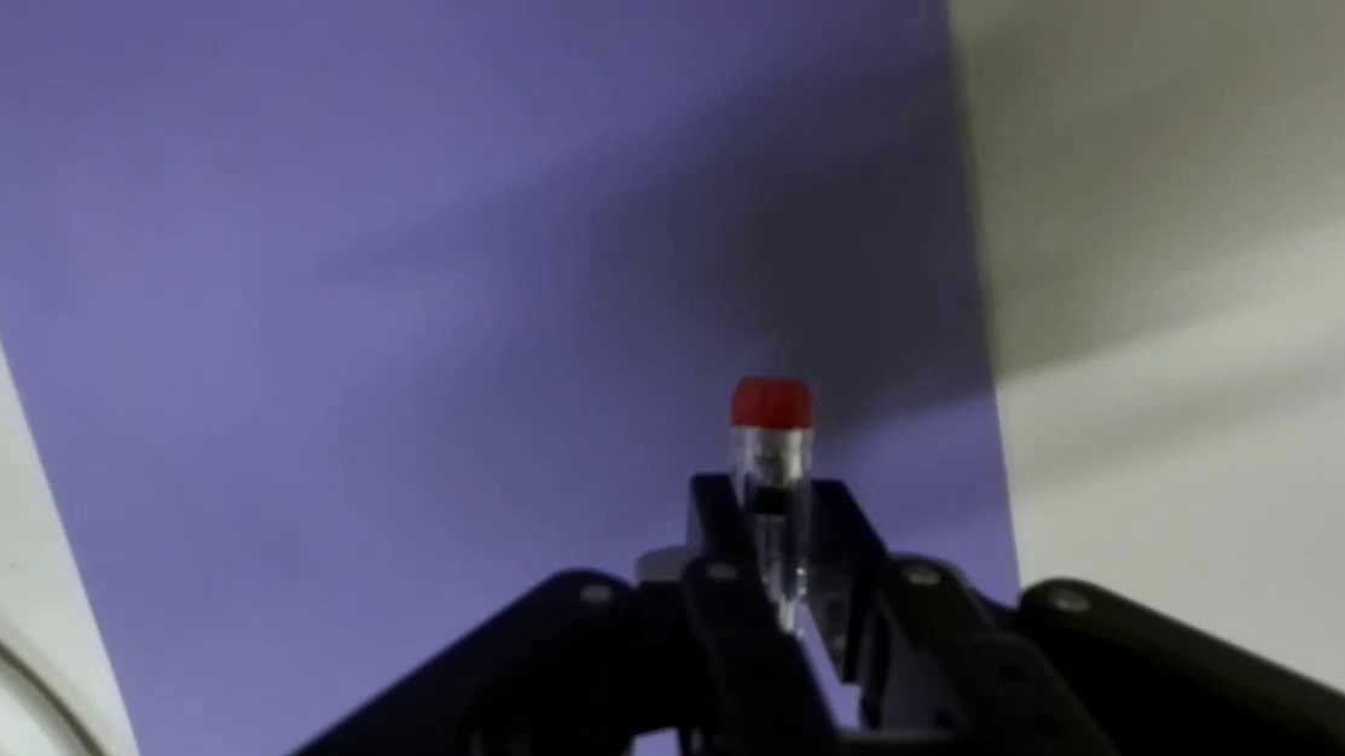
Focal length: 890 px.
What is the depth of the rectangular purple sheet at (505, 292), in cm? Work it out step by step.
True span ≈ 26.3 cm
Endpoints: (38, 446), (961, 143)
Span in the image = √((961 - 38)² + (446 - 143)²) = 971 px
Distance from the camera = focal length × true span / span in the image = 890 × 26.3 / 971 = 24.1 cm
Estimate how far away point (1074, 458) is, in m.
0.238
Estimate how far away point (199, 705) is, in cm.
26.7
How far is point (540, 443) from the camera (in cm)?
24.5
